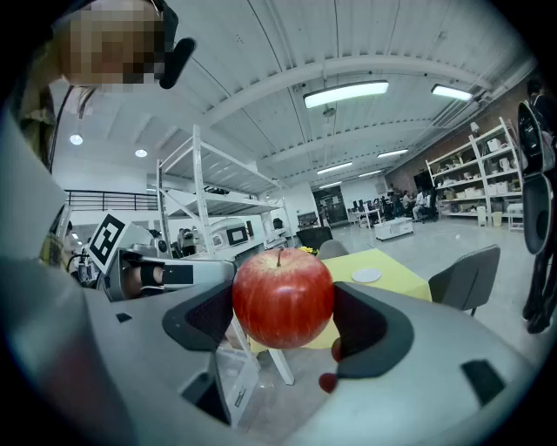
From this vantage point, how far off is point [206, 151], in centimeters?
94.5
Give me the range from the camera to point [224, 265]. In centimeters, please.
13.1
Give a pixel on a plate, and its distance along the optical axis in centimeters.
[366, 276], 57.5 cm
